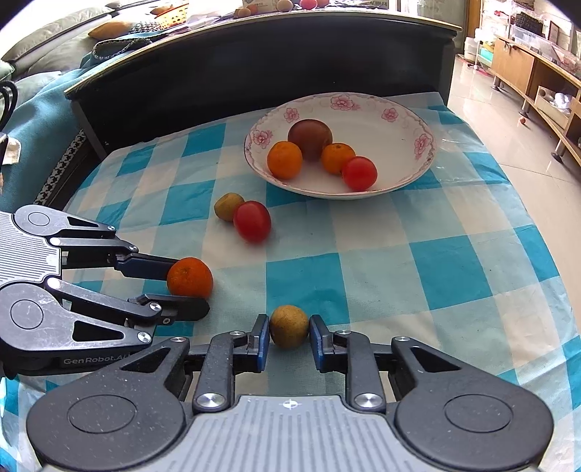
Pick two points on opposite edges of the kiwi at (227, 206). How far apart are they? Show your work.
Real size ≈ 2.6 cm
Opposite edges: (220, 219), (235, 193)
Size in the image = sqrt((235 - 220)^2 + (219 - 193)^2) = 30 px
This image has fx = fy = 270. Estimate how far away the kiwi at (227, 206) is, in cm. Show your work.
Distance from the camera = focal length * real size / size in the image = 270 * 2.6 / 30 = 23.4 cm
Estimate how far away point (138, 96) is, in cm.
31.9
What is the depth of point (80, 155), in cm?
38.8
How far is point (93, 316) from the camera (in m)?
0.109
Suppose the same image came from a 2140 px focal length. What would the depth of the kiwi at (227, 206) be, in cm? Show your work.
Distance from the camera = focal length * real size / size in the image = 2140 * 2.6 / 30 = 185.5 cm
